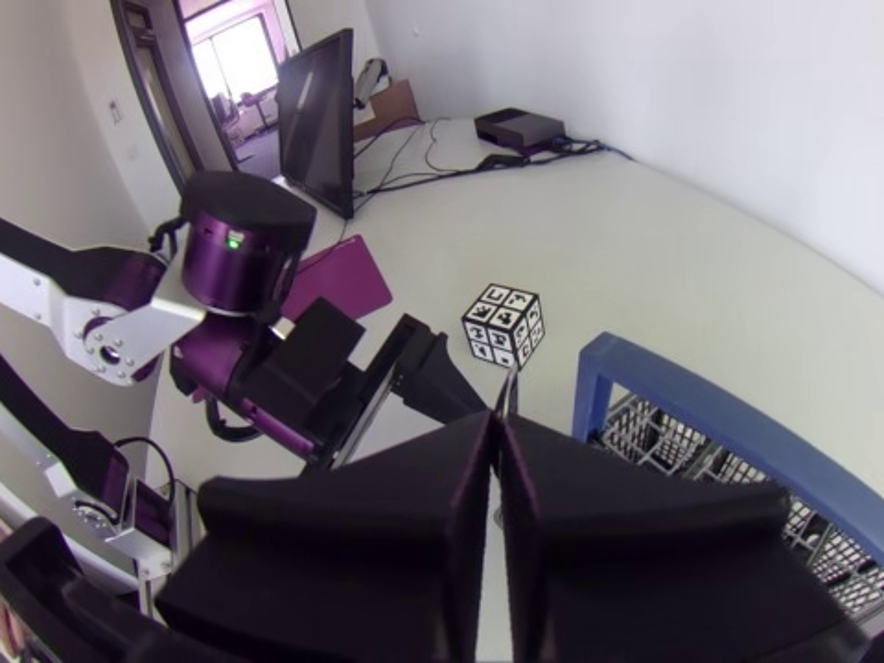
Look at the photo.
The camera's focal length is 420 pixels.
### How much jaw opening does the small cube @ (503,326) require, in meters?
0.091

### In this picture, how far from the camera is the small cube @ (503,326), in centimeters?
40.6

